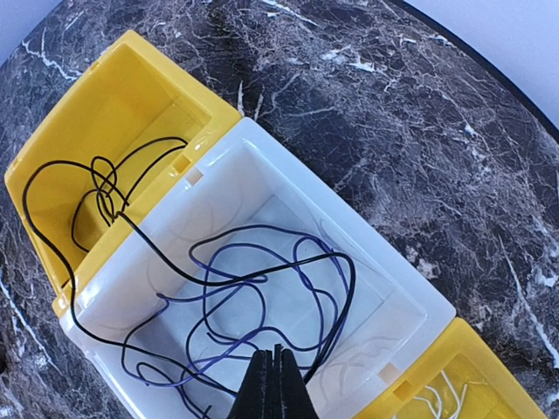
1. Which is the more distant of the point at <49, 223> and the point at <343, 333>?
It's the point at <49, 223>.
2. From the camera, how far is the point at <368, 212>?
Close to 18.6cm.
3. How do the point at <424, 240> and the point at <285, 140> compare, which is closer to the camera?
The point at <424, 240>, I think.
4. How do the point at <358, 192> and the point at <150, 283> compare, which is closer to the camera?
The point at <150, 283> is in front.
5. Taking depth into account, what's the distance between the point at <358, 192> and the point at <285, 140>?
About 6.3cm, straight-line.
